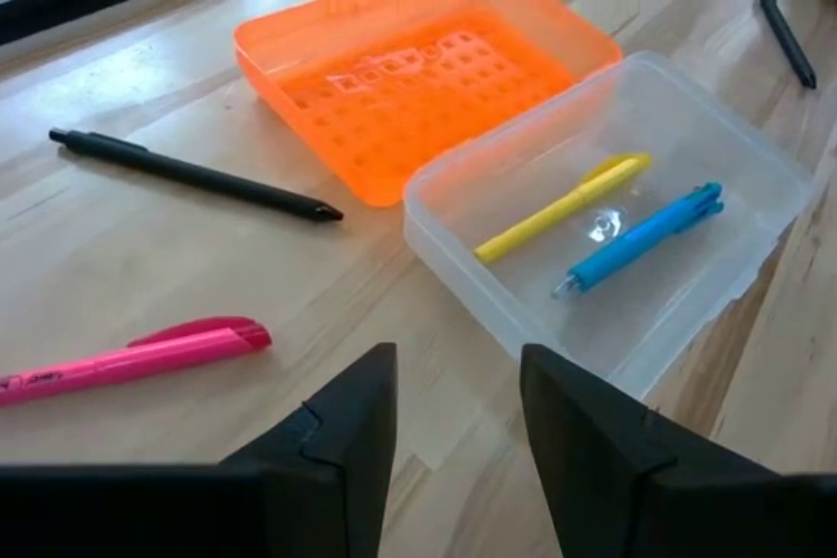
### Assuming the pink pen at (202, 341) and the yellow pen at (622, 168) were identical in real size, which would cover more pixels, the yellow pen at (622, 168) or the pink pen at (202, 341)?
A) the pink pen
B) the yellow pen
A

### If this photo were printed on clear film and viewed from the front, would the pink pen at (202, 341) be on the right or left of the blue pen at (690, 210)?
A) right
B) left
B

### If this photo were printed on clear film and viewed from the back, would the yellow pen at (622, 168) be on the left or right of the black pen at (92, 144)?
A) left
B) right
A

### Pulling a string tight with the blue pen at (690, 210) as the anchor and the pink pen at (202, 341) as the far end, which way does it stretch in the image, left or right?
A) right
B) left
B

### Would a depth camera at this viewpoint give the yellow pen at (622, 168) a greater depth reading than the pink pen at (202, 341)?
A) no
B) yes
B

### Which is horizontally closer to the left edge of the image, the yellow pen at (622, 168) or the black pen at (92, 144)?
A) the black pen
B) the yellow pen
A

